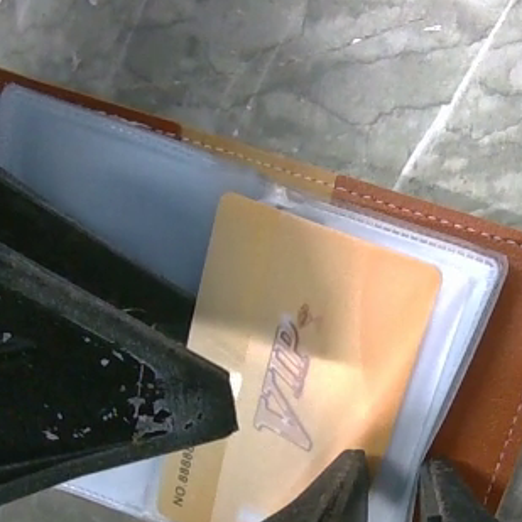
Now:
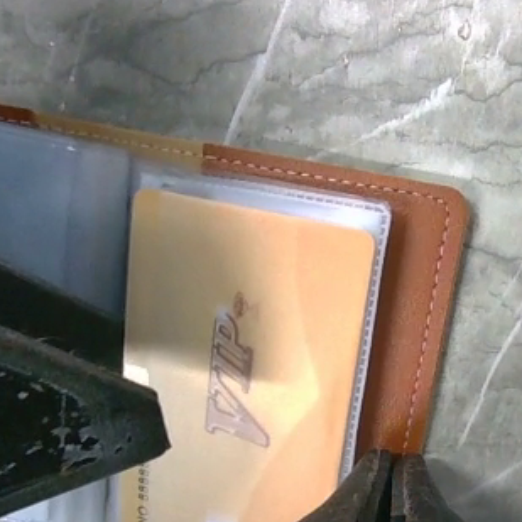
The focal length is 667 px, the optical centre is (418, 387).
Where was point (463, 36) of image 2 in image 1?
out of view
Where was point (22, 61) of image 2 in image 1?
[201, 85]
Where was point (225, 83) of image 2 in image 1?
[404, 129]
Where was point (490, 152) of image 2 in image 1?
out of view
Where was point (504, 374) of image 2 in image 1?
out of view
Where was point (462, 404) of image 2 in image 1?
out of view
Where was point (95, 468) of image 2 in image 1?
moved
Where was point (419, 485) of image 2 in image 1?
on the gripper
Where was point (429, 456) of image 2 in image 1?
out of view
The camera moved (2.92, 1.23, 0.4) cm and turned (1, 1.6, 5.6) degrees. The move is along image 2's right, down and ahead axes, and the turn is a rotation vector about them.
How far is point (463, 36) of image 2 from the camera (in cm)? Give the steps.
Same point in image 1: out of view, so can't triangulate
Estimated depth ≈ 13.1 cm
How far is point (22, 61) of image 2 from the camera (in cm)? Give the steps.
Same point in image 1: (201, 85)
Lens distortion: too large to triangulate
Estimated depth ≈ 15.3 cm
